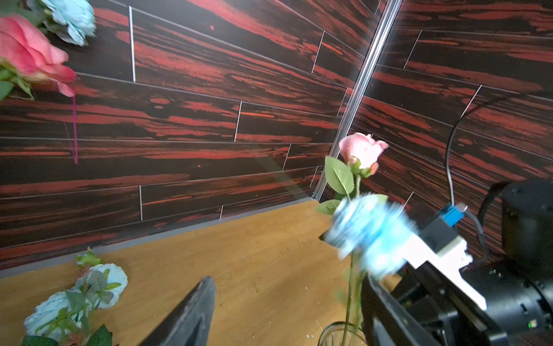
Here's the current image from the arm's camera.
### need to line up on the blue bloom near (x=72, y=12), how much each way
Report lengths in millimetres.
Left 269 millimeters, up 150 millimeters

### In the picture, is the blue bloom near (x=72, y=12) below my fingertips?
No

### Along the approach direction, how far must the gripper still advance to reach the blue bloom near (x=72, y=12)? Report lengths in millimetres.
246 millimeters

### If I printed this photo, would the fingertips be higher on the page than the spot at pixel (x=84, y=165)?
No

